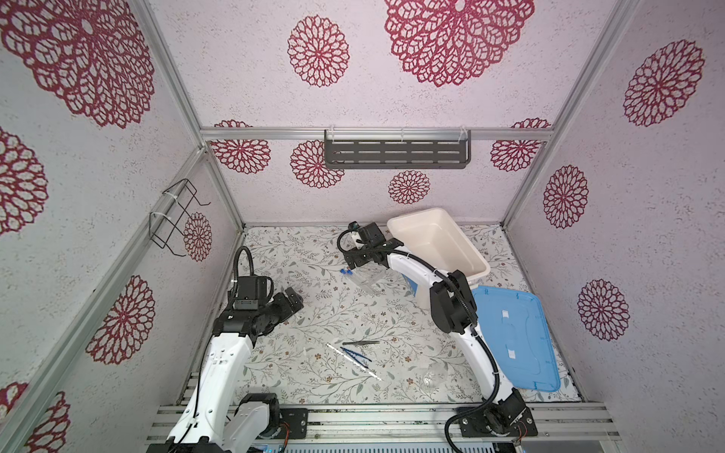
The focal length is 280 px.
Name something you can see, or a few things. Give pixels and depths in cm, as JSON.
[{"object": "aluminium base rail", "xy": [403, 424], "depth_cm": 76.8}]
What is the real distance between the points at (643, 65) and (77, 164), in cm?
127.3
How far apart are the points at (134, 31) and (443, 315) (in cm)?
102.0
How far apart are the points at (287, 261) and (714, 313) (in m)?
1.128
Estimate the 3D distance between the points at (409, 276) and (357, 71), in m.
0.612
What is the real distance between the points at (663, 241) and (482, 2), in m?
0.716
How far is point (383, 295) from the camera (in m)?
1.019
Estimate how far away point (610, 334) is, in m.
0.767
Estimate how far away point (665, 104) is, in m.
0.625
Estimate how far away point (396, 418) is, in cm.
77.6
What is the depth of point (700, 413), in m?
0.566
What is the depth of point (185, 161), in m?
0.901
